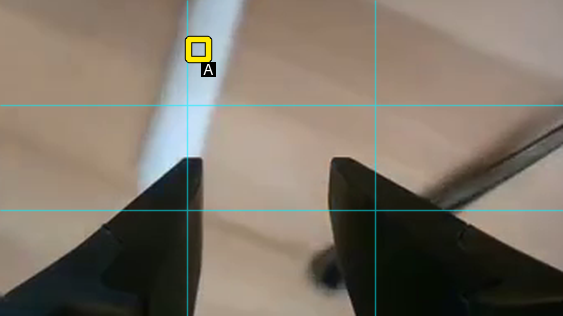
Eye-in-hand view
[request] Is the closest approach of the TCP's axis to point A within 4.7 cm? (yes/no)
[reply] yes
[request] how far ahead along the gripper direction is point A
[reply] roughly 5.8 cm
